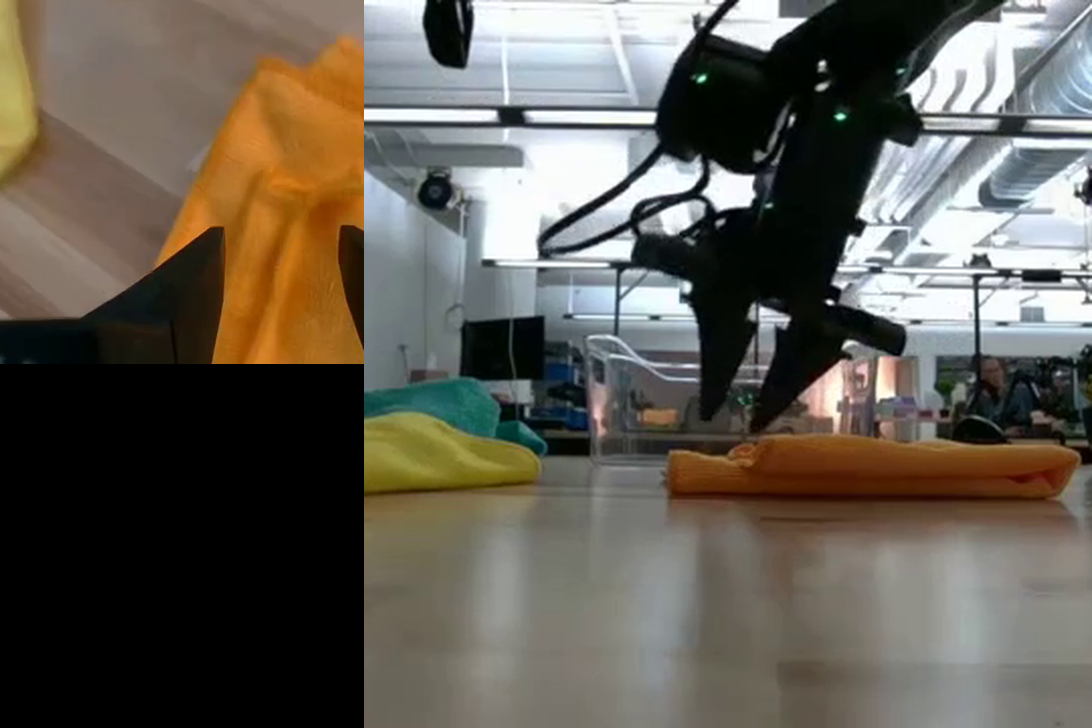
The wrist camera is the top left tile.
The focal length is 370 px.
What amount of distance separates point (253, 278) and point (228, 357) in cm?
3.0

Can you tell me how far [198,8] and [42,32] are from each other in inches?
2.72

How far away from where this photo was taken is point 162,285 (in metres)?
0.07

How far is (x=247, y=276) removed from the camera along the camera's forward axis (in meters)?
0.13

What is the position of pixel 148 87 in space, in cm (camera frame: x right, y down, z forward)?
(-1.3, -3.8, 15.4)

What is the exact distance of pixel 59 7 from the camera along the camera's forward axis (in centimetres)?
16.7

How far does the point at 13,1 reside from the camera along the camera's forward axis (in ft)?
0.56

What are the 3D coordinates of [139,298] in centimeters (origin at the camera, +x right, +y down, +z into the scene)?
(-0.7, 2.0, 6.6)

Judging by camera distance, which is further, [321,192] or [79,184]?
[79,184]

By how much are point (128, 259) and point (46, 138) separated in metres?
0.06

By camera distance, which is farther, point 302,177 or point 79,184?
point 79,184

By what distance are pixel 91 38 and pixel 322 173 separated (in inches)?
4.31

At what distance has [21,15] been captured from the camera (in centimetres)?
17.4

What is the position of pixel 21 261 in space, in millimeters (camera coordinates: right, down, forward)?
(-68, 34, 176)

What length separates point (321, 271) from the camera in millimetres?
125

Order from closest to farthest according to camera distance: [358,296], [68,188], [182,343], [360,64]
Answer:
[182,343] → [358,296] → [360,64] → [68,188]

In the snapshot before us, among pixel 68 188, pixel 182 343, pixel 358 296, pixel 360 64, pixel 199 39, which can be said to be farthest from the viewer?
pixel 68 188

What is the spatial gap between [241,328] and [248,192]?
0.05m

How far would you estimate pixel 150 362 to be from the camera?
0.05 m

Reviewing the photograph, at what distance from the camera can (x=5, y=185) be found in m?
0.18

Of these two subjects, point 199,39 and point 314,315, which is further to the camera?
point 199,39

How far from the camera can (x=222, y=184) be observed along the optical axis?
0.14 metres

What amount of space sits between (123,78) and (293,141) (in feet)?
0.24
